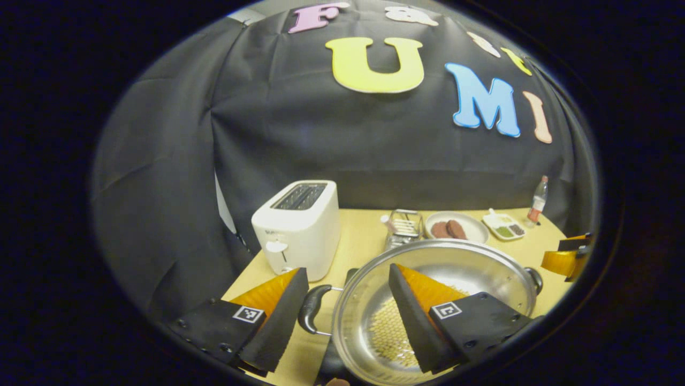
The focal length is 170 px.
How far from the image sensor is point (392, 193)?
1.925 ft

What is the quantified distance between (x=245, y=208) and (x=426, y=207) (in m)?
0.775

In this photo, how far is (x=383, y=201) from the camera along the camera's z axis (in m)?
0.604

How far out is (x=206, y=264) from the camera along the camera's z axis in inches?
18.21

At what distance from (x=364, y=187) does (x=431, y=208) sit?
27.5 centimetres

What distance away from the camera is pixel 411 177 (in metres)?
0.552

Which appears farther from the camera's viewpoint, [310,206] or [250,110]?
[250,110]

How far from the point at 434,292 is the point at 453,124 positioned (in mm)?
601

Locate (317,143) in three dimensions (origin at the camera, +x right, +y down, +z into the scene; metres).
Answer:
(-0.085, -0.199, 0.546)

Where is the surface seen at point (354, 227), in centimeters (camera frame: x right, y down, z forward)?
(3.4, 10.9, 52.0)

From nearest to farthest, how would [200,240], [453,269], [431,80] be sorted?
1. [453,269]
2. [431,80]
3. [200,240]

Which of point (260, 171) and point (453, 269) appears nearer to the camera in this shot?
point (453, 269)

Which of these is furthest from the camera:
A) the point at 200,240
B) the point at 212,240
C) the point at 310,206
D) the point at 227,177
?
the point at 227,177

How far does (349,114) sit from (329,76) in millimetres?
182

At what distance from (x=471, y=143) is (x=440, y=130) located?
14.1 centimetres

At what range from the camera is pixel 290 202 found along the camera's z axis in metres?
0.327

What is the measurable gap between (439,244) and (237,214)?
2.732ft

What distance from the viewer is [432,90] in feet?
1.372

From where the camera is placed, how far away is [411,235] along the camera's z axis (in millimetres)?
333

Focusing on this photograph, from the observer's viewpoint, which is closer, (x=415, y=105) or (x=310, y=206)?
(x=310, y=206)

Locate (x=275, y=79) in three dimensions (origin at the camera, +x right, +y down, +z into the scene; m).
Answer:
(-0.249, -0.495, 0.460)

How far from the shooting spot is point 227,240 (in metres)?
0.620

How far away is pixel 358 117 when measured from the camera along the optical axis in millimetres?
495
